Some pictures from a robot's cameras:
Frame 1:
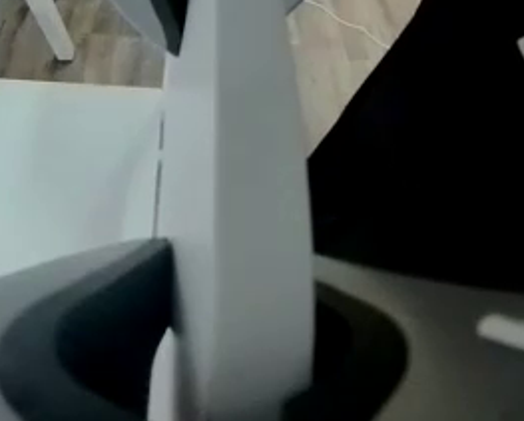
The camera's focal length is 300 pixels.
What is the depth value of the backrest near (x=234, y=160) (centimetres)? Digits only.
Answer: 6.5
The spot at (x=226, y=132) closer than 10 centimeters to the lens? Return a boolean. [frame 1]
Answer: true
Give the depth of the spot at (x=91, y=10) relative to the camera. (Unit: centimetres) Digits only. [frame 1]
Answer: 79.6
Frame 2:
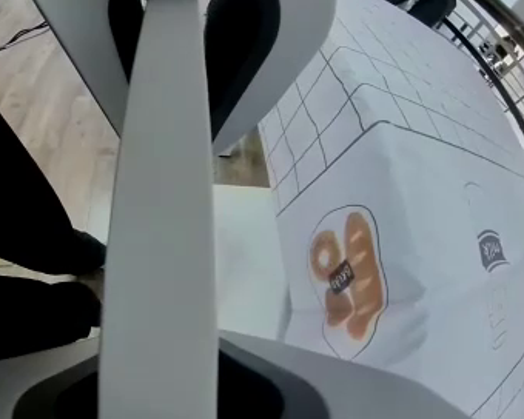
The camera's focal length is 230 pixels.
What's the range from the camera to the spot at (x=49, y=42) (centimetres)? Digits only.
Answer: 88.3
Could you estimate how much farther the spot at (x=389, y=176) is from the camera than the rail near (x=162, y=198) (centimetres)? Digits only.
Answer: 16.5
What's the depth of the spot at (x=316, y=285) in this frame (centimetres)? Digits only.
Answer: 31.4
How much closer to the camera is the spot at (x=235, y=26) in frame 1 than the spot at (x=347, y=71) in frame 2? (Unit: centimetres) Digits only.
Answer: 18.7
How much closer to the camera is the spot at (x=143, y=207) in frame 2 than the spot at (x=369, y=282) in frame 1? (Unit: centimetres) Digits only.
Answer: 3.7
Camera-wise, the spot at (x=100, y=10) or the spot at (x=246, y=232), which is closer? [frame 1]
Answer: spot at (x=246, y=232)
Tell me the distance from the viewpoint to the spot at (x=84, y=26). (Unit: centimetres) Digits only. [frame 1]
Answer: 79.0
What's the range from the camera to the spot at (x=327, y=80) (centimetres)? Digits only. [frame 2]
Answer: 28.8
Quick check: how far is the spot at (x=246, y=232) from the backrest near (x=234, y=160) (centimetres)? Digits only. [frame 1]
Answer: 1.5
